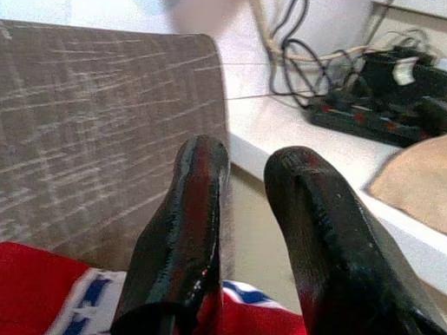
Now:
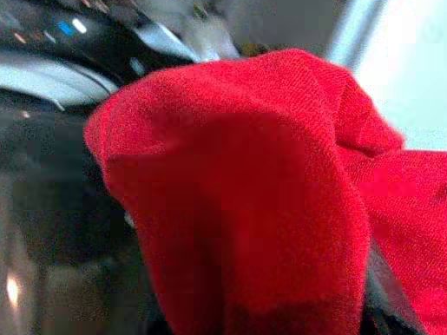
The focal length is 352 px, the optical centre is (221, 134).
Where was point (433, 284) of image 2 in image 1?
out of view
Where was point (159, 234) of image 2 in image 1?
moved
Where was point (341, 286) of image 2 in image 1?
out of view
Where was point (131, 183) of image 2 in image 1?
out of view
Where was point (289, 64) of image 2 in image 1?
moved
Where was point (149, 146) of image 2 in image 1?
out of view
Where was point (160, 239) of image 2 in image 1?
moved
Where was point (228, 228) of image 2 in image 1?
out of view
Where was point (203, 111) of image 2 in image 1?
out of view
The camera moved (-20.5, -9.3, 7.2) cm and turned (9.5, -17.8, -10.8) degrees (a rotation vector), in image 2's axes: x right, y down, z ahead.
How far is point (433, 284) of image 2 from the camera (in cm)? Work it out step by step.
In image 1: out of view, so can't triangulate
Depth ≈ 8.4 cm
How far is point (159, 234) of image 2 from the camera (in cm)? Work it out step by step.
In image 1: it moved, so can't triangulate
Depth ≈ 6.3 cm
